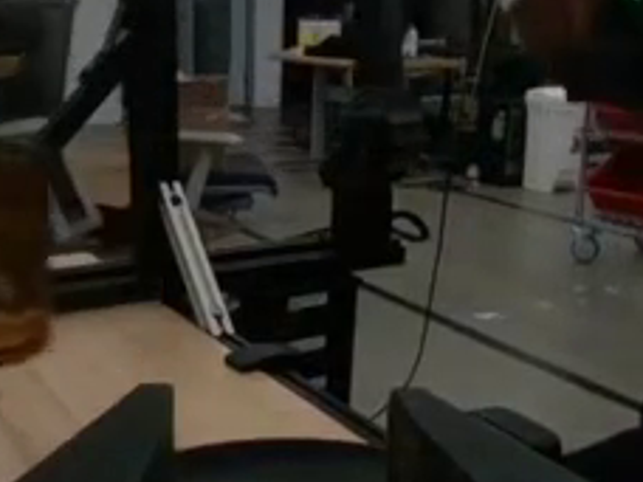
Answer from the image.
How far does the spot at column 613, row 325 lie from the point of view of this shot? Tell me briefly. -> That's 2.73m.
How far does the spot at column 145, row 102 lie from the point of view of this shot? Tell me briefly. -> That's 0.74m.
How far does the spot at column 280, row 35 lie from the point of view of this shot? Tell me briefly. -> That's 4.64m.
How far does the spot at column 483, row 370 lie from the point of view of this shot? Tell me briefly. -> That's 2.45m.
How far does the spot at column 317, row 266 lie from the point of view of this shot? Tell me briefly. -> That's 0.87m.
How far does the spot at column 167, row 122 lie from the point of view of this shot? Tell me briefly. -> That's 0.75m.
